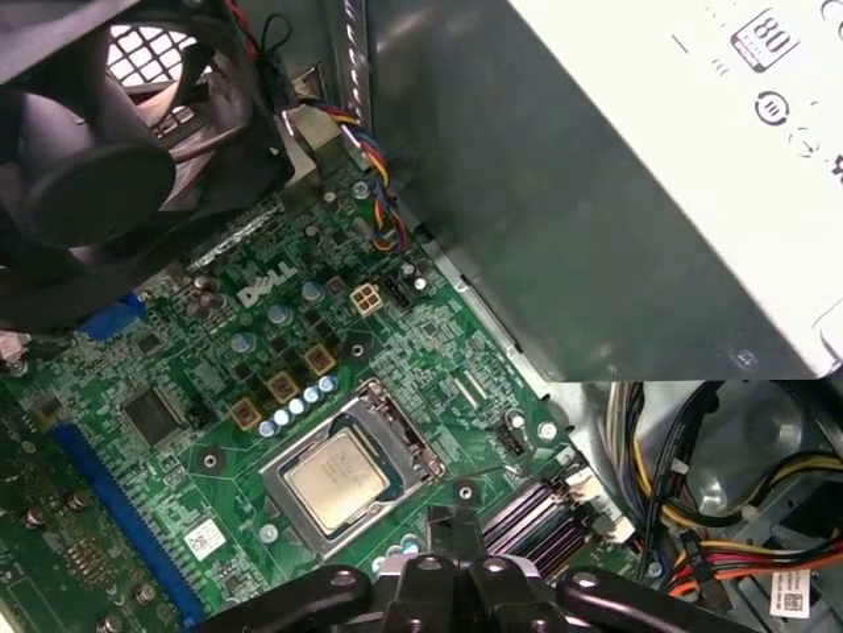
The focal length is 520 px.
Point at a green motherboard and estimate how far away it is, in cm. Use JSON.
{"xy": [329, 336], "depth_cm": 22.3}
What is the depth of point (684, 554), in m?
0.198
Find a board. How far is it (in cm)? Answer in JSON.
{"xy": [194, 484], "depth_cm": 21.2}
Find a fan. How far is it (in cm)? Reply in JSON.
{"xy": [107, 194], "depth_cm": 12.4}
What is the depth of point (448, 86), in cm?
13.3
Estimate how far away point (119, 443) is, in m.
0.212
